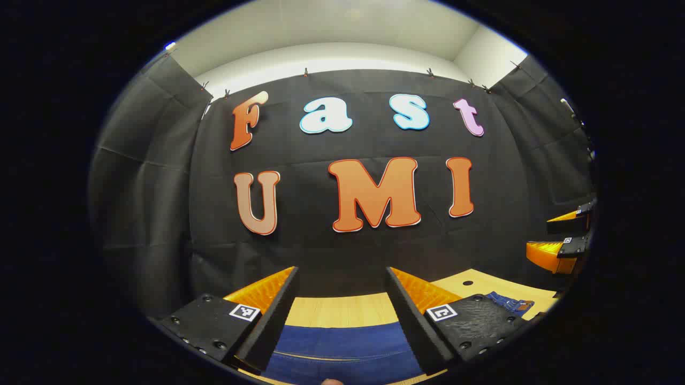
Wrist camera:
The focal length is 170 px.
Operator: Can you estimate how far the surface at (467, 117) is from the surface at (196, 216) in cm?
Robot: 162.6 cm.
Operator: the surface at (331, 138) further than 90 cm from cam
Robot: No.
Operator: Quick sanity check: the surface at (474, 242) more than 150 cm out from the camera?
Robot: No.
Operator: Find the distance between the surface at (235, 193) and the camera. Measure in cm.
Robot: 74.1 cm.
